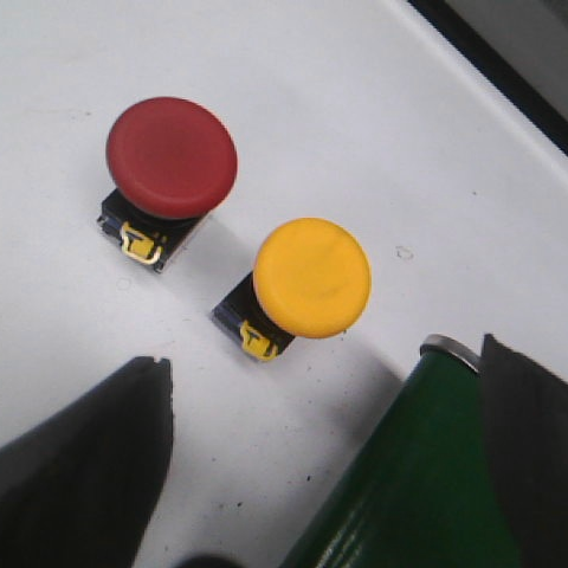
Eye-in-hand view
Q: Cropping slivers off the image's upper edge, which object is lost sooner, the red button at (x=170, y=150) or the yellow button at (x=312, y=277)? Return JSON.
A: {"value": "the red button"}
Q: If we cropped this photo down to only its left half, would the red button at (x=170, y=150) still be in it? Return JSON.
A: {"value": "yes"}
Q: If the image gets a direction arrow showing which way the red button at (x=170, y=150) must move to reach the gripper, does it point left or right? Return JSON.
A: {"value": "right"}
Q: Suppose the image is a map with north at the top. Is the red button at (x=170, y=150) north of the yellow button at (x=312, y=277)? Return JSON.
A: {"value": "yes"}
